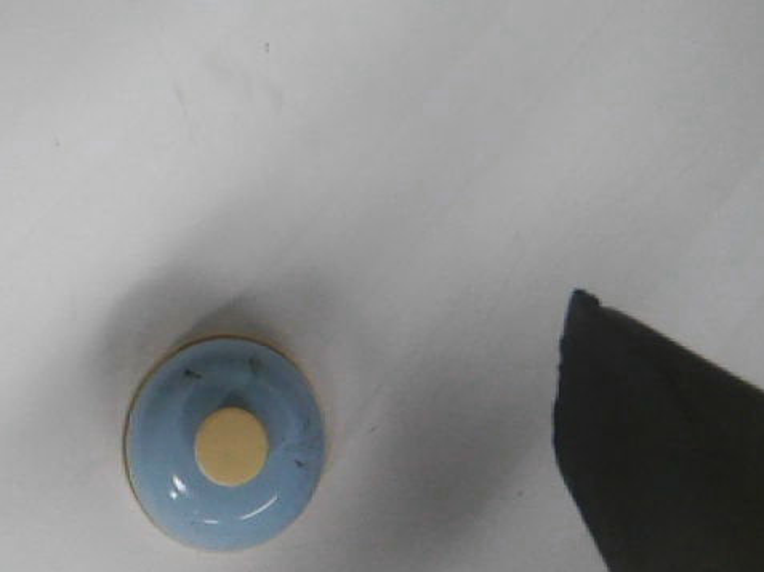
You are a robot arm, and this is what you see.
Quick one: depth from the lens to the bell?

Depth: 21.6 cm.

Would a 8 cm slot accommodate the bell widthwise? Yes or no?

yes

